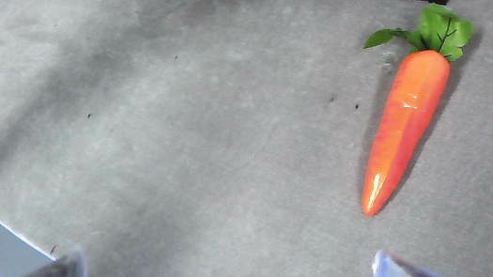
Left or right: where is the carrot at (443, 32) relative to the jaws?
right

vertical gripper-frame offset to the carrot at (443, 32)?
up 6.0 centimeters

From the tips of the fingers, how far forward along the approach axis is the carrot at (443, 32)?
25.4 centimeters

